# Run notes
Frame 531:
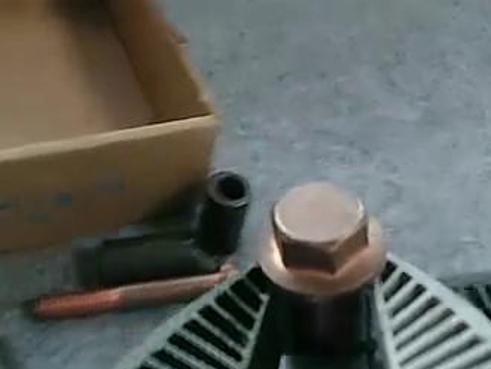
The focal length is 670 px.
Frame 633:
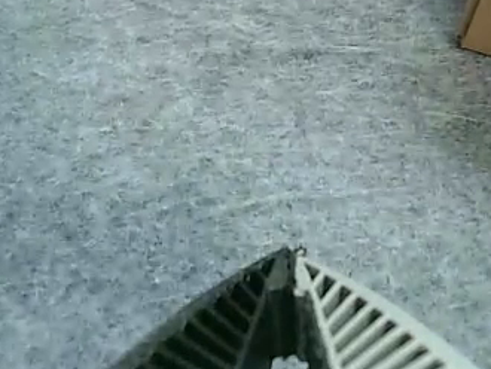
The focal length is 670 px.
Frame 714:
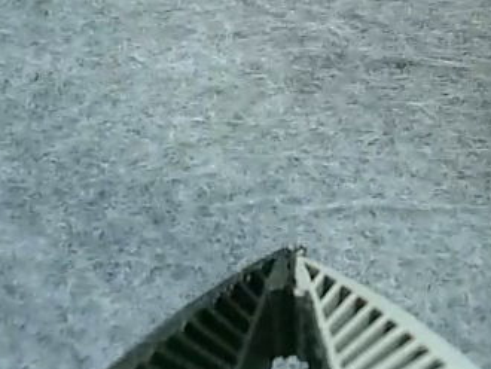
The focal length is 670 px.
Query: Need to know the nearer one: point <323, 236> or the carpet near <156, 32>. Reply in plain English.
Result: Going with point <323, 236>.
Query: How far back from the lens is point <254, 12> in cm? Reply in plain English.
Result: That's 20.7 cm.
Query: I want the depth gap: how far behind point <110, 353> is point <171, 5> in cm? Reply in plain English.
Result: Depth difference is 4.2 cm.
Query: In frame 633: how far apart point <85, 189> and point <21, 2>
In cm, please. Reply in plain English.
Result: Best guess: 6.8 cm.
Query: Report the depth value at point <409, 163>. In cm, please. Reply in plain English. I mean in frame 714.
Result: 18.3 cm from the camera.
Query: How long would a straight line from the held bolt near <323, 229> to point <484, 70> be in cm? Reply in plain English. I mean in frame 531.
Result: ~33.3 cm
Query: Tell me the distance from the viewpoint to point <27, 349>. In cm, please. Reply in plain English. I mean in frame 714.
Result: 17.0 cm, roughly.
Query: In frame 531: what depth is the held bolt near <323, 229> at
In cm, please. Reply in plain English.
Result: Maybe 10.3 cm.
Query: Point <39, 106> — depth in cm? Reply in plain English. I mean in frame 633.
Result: 19.8 cm.
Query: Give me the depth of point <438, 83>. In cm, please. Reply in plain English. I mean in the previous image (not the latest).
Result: 19.3 cm from the camera.
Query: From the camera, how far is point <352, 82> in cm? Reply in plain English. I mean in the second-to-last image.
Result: About 19.5 cm from the camera.
